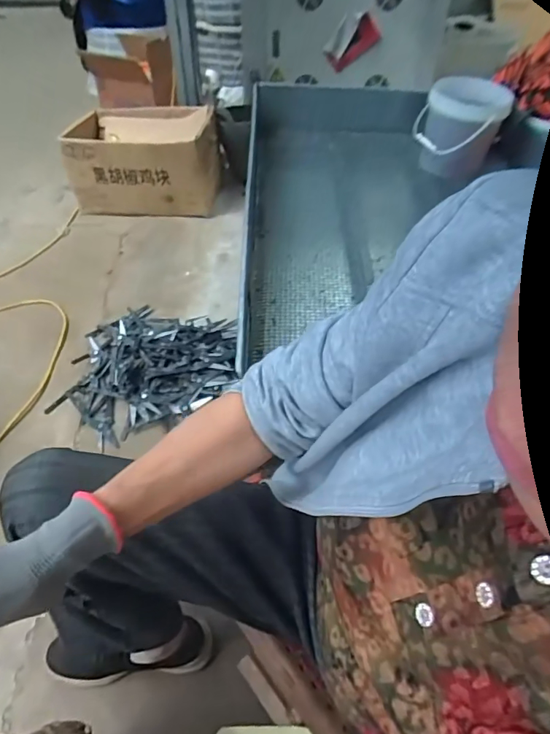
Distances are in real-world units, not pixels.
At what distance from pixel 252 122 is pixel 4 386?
116.2cm

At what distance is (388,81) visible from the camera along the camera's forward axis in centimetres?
207.9

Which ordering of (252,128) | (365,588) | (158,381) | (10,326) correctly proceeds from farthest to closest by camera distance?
(252,128)
(10,326)
(158,381)
(365,588)

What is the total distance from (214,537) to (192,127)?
1.534m

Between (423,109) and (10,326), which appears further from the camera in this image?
(423,109)

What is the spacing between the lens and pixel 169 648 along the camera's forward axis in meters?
0.674

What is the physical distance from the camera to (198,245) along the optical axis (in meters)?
1.525

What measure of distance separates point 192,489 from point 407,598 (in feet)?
0.609

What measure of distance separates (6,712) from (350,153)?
1.584 m

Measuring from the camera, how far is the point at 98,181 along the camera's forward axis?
153.3cm

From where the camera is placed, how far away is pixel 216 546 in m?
0.475

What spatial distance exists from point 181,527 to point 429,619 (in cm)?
26.6

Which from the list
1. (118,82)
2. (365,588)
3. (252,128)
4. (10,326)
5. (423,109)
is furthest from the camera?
(118,82)

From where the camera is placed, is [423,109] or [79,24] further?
[79,24]

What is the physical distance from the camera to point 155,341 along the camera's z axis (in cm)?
118.4

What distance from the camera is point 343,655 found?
0.376m

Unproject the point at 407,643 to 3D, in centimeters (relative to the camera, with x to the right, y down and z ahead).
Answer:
(7.8, 16.3, 27.9)

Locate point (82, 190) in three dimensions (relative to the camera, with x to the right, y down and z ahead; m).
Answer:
(-0.631, -0.576, 1.543)

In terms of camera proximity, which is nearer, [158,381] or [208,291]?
[158,381]

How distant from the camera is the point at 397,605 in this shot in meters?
0.286

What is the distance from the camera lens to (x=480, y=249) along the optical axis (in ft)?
0.815

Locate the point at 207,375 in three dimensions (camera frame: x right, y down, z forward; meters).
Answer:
(-0.162, 0.020, 1.137)

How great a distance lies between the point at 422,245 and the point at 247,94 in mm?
2008
